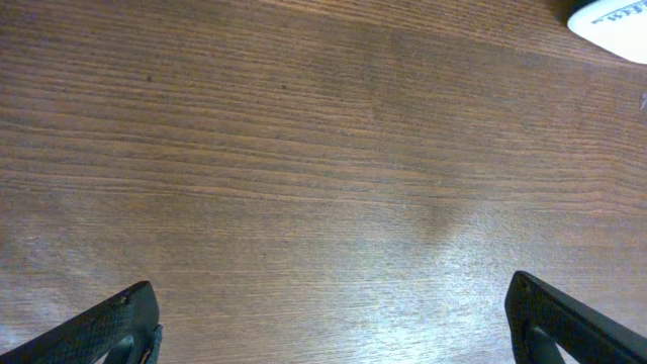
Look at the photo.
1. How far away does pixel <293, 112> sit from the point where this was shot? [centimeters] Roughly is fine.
18 cm.
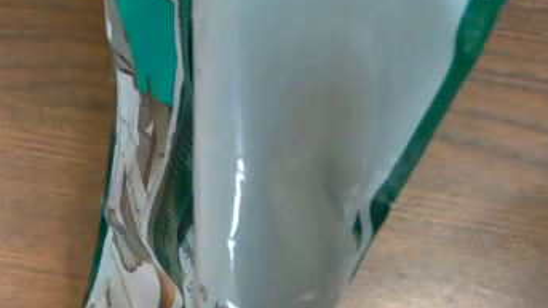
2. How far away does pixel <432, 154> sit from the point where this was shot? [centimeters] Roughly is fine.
18 cm.
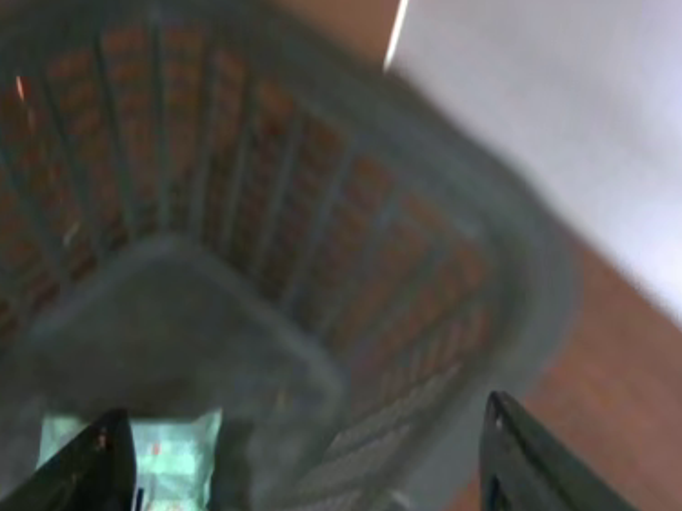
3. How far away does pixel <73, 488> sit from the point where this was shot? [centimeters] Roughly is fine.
7 cm.
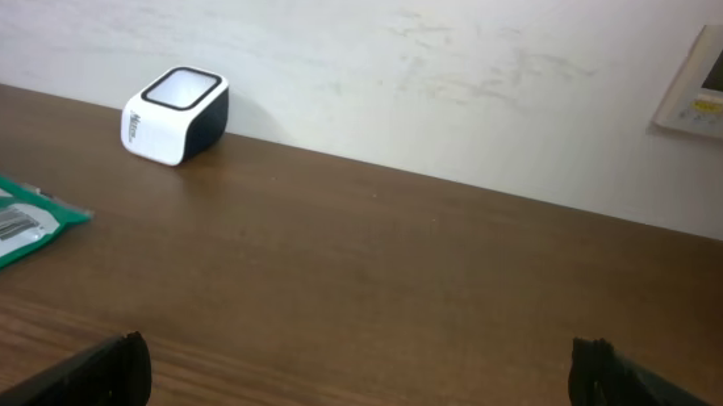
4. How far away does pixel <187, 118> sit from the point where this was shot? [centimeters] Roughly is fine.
49 cm.
